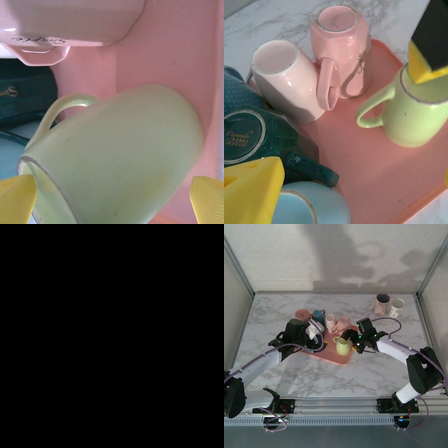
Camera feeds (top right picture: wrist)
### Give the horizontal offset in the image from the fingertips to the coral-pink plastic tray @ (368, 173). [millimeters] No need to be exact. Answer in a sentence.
In the left-right direction, the coral-pink plastic tray @ (368, 173) is displaced from the claw by 4 mm right.

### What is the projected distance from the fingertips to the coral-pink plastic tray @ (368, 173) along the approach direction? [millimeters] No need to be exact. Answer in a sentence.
The remaining forward travel before the fingers are even with the coral-pink plastic tray @ (368, 173) is 101 mm.

